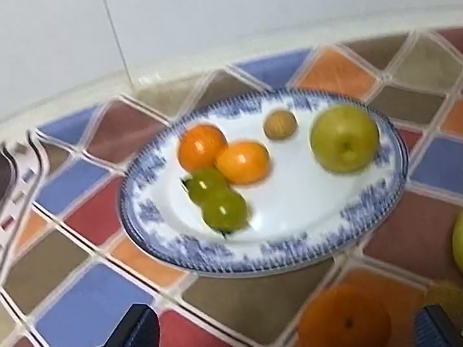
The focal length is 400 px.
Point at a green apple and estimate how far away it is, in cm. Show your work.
Location: (346, 137)
Edge pixels: (309, 139), (379, 139)
Apparent size = 379 - 309 = 70 px
True size ≈ 4.8 cm
Distance from the camera = focal length * true size / apparent size = 400 * 4.8 / 70 = 27.4 cm
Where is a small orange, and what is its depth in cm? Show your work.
Location: (245, 164)
Edge pixels: (227, 179), (262, 144)
Apparent size = sqrt((262 - 227)^2 + (179 - 144)^2) = 49 px
True size ≈ 3.5 cm
Distance from the camera = focal length * true size / apparent size = 400 * 3.5 / 49 = 28.6 cm
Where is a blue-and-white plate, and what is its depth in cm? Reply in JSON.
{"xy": [306, 210], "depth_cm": 26.2}
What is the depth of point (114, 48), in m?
0.354
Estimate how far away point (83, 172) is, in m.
0.352
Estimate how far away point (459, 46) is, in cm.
39.4
